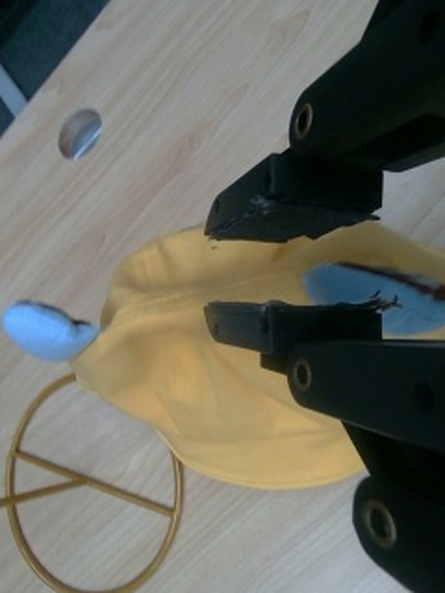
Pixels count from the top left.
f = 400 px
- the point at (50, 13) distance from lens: 141 centimetres.
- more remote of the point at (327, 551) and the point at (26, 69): The point at (26, 69).
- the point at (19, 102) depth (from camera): 132 centimetres.
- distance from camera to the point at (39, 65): 137 centimetres.
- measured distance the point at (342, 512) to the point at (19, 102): 151 centimetres.
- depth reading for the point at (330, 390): 6 centimetres.
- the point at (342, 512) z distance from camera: 23 centimetres.
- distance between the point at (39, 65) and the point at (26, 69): 6 centimetres.
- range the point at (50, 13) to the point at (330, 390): 177 centimetres.
